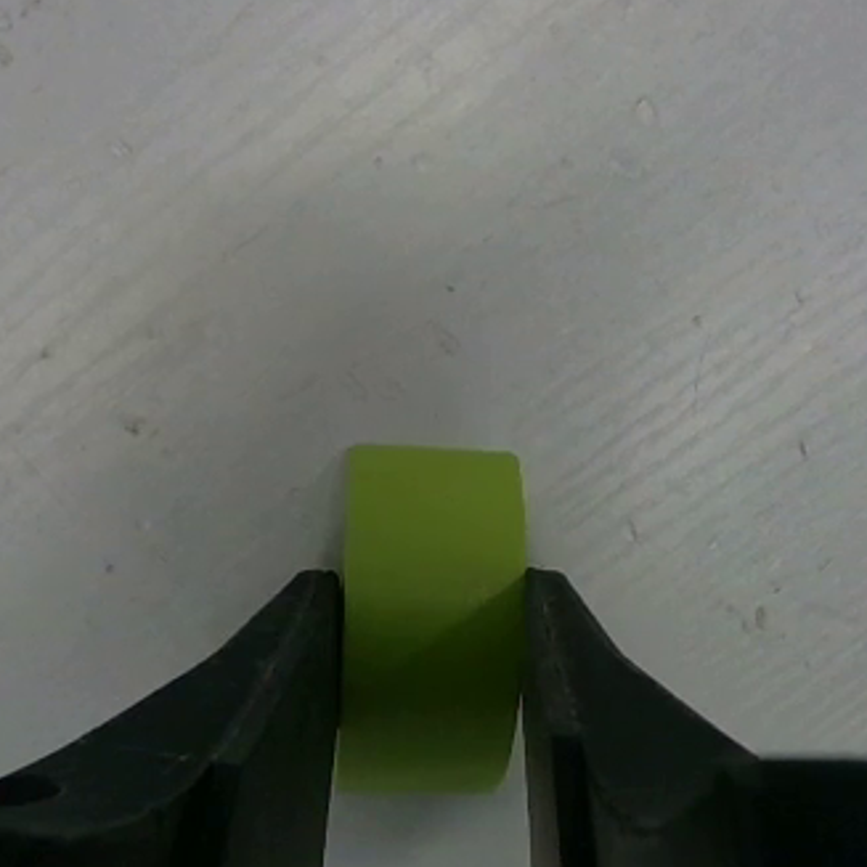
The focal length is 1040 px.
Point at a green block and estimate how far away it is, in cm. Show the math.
Position in the image: (436, 520)
Opposite edges: (429, 790), (439, 451)
Size in pixels = sqrt((439 - 429)**2 + (790 - 451)**2) = 339 px
Physical size ~ 4.8 cm
Distance = focal length * physical size / size in pixels = 1040 * 4.8 / 339 = 14.7 cm
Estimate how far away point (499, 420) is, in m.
0.150
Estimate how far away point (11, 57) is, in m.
0.132
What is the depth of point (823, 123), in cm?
14.5
